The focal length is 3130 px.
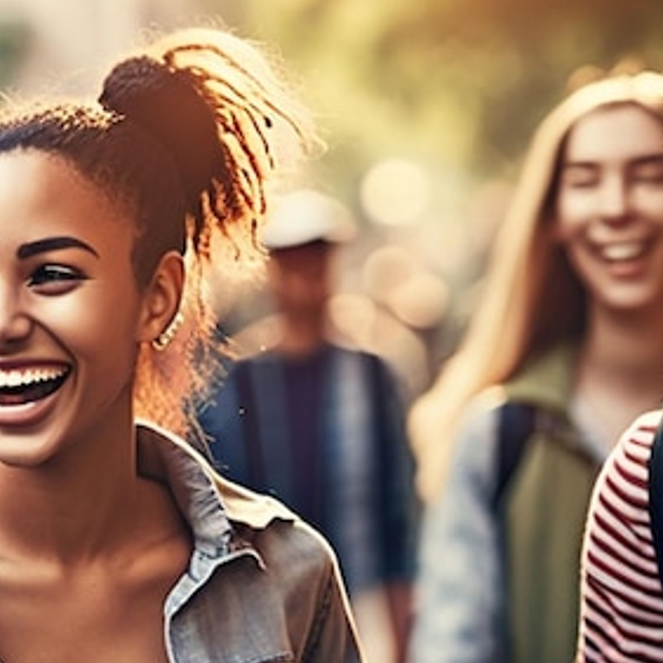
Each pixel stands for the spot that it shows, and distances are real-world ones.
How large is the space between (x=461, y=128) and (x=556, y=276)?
95.3 ft

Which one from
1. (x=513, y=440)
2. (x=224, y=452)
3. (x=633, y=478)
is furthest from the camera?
(x=224, y=452)

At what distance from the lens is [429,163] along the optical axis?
79.3 metres

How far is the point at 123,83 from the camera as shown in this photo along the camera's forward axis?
3925 mm

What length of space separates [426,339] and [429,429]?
18.5 metres

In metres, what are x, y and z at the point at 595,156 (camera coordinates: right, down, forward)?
(0.49, -0.33, 5.86)

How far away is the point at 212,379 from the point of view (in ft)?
14.4

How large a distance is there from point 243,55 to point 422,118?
2735cm

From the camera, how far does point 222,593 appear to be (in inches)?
148

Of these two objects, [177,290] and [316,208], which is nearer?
[177,290]

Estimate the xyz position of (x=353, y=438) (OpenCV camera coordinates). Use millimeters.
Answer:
(60, 285, 8334)

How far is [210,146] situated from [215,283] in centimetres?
34

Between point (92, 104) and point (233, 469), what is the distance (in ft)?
14.2

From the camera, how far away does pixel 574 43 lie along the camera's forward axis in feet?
66.6

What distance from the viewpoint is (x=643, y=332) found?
583cm

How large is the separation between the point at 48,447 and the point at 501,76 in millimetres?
24716

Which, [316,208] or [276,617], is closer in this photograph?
[276,617]

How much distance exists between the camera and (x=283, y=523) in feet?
12.8

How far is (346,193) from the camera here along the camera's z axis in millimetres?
79065

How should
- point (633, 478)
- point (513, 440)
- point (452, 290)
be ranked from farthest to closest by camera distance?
point (452, 290) > point (513, 440) > point (633, 478)

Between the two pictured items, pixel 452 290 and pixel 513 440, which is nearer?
pixel 513 440

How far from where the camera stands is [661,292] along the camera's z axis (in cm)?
580

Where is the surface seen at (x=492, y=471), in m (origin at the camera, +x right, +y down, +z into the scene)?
(0.30, 0.26, 5.77)
